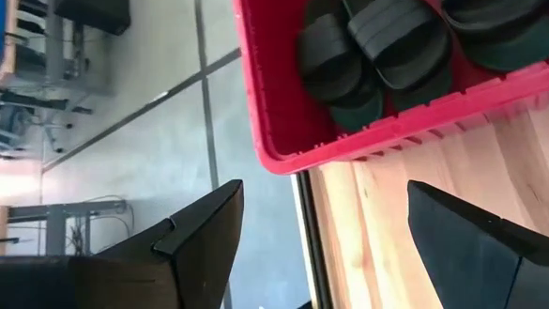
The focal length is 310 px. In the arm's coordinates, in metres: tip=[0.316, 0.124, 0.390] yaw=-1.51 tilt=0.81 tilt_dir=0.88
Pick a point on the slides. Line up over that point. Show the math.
Slides: at (376, 36)
Spot straight below the gripper: (486, 193)
Offset right in the picture ~ -0.090 m
Offset up in the picture ~ 0.205 m
Picture right, in the arm's axes = (cos(yaw), sin(yaw)) = (cos(-1.51), sin(-1.51)) = (0.061, -0.998)
Picture up, in the arm's axes = (-sin(yaw), cos(yaw)) = (0.998, 0.061)
Move = offset right * picture right + offset up * picture up = -0.090 * (0.061, -0.998) + 0.205 * (0.998, 0.061) = (0.199, 0.102) m
New position = tip + move = (0.316, 0.124) + (0.199, 0.102) = (0.515, 0.226) m
Distance to move = sqrt(0.199**2 + 0.102**2) = 0.224 m
Lined up before moving (within 0.02 m)? 0.224 >= 0.02, so no
